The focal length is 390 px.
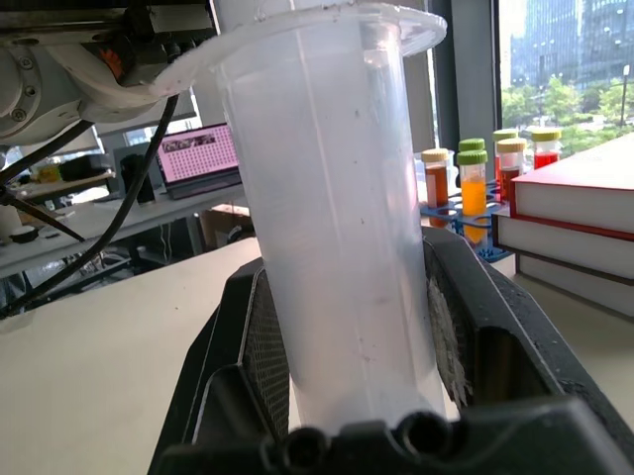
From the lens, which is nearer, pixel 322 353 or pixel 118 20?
pixel 322 353

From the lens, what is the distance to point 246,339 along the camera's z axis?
68mm

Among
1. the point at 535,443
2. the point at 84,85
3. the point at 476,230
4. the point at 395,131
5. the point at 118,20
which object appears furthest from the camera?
the point at 476,230

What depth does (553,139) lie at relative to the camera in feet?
1.400

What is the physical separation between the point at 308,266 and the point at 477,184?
39.6 cm

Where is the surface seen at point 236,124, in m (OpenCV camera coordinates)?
(-0.014, -0.021, 0.074)

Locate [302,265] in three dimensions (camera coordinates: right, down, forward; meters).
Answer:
(-0.002, 0.005, 0.074)

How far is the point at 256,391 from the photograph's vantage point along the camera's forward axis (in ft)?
0.215

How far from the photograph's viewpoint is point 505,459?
0.049m

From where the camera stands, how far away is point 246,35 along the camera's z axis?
64 millimetres

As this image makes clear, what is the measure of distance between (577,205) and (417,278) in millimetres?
262

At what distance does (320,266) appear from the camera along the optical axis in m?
0.073

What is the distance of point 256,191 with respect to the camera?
0.076 meters

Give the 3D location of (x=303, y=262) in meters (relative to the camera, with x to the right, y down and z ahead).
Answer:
(-0.002, 0.005, 0.074)

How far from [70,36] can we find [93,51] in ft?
0.051

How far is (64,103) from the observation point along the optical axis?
0.191 m

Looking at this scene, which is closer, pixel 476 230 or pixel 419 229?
pixel 419 229

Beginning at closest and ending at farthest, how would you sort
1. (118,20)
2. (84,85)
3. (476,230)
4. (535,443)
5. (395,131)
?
(535,443)
(395,131)
(118,20)
(84,85)
(476,230)

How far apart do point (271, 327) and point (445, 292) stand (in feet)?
0.118

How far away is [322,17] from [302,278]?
0.045 meters

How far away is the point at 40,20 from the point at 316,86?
13.8 centimetres

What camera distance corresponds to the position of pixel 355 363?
0.255 ft
